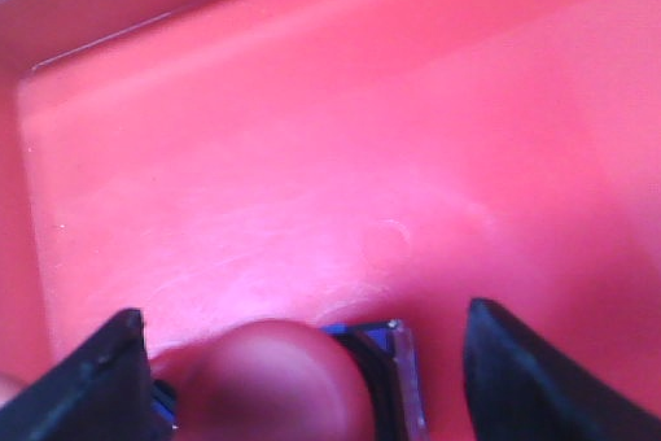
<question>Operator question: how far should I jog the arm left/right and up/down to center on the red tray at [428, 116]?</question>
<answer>3.7 cm right, 1.7 cm up</answer>
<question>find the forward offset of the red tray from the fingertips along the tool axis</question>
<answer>10.2 cm</answer>
